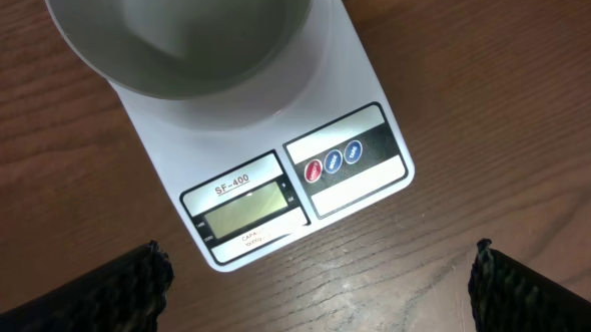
| L/R of the bowl seen at (180, 31) w.r.t. gripper | left |
| L/R of the scale seen at (345, 81) w.r.t. gripper | right |
| the bowl seen at (180, 31) offset from the gripper tips along pointing direction (centimeters) | 13 |
| fingertip plane to the scale seen at (345, 81) (centimeters) | 13 |
